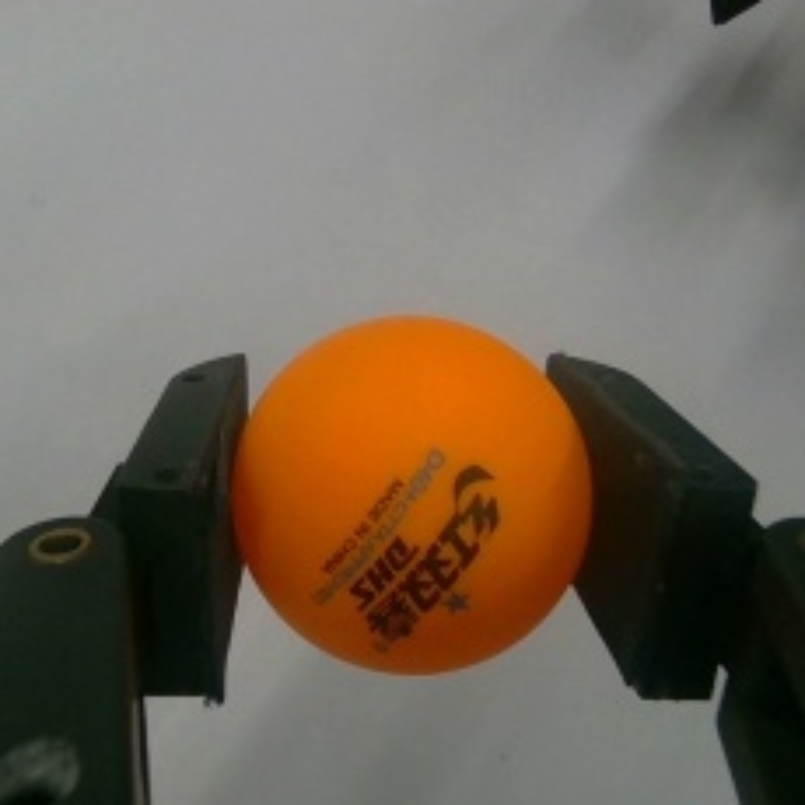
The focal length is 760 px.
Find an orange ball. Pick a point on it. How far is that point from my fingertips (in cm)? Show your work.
Where the fingertips would meet: at (386, 423), depth ≈ 11.2 cm
Orange ball: at (414, 474), depth ≈ 8.0 cm
Ahead = object depth − fingertip depth = 8.0 − 11.2 = -3.2 cm
Right of the fingertips ≈ 0.0 cm
Down from the fingertips ≈ 0.5 cm
Distance = √(ahead² + right² + down²) = √((-3.2)² + 0.0² + 0.5²) = 3.2 cm
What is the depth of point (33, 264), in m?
0.20
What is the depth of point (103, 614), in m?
0.06
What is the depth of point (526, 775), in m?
0.17
